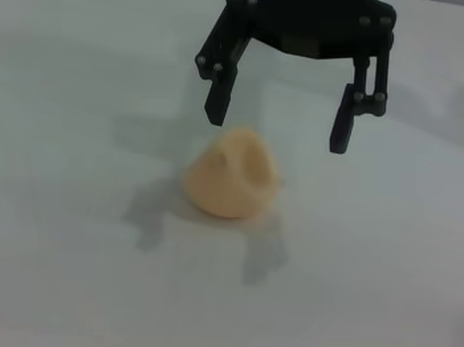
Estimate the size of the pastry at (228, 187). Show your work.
Real size ~ 5.9 cm
Endpoints: (204, 212), (268, 148)
Size in the image = sqrt((268 - 204)**2 + (212 - 148)**2) = 91 px
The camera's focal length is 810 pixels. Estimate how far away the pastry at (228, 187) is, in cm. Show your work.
Distance from the camera = focal length * real size / size in the image = 810 * 5.9 / 91 = 52.5 cm
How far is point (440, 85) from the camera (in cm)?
70.8
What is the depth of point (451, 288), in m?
0.475
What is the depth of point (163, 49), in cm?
71.7
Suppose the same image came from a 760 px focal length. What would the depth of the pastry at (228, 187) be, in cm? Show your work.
Distance from the camera = focal length * real size / size in the image = 760 * 5.9 / 91 = 49.3 cm
